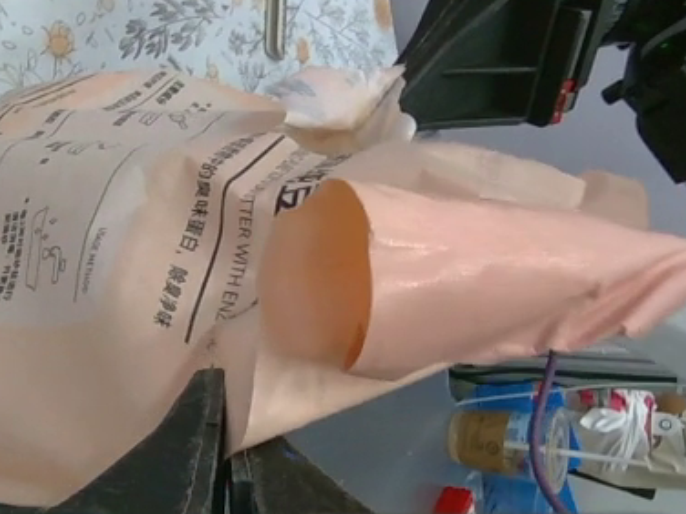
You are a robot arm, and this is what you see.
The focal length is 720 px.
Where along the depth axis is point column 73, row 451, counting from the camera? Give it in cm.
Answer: Roughly 16.2 centimeters from the viewpoint.
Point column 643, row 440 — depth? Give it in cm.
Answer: 153.8 centimeters or so.
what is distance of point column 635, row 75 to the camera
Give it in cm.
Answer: Its depth is about 40.4 centimeters.
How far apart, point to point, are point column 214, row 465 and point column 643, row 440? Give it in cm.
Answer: approx 161.1 centimeters
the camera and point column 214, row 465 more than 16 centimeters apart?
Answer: no
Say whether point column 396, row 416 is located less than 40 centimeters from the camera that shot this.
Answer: no
